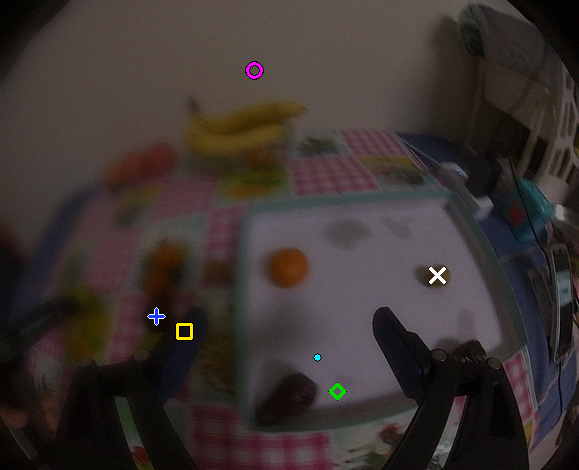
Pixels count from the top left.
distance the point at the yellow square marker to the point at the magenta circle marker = 0.48 meters
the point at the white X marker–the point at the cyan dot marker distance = 0.14 meters
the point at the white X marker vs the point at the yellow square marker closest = the point at the yellow square marker
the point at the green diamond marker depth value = 0.16 meters
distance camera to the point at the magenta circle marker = 0.35 meters
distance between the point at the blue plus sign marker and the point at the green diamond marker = 0.19 meters
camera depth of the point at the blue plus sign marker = 0.19 meters
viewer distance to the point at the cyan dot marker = 0.18 meters
